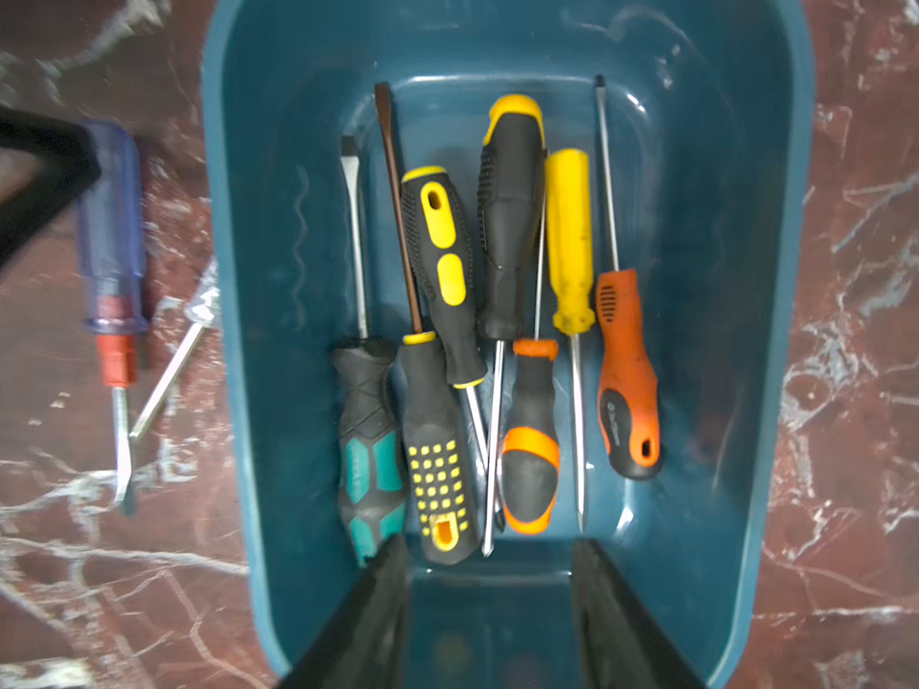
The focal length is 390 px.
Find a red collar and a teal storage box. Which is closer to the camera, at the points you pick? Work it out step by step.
Red collar: at (116, 358), depth ≈ 17.0 cm
Teal storage box: at (232, 298), depth ≈ 11.3 cm
Depths: 11.3 < 17.0
Closer to the camera: teal storage box
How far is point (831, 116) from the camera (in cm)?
16.5
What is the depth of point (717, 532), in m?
0.136
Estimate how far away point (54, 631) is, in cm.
21.0
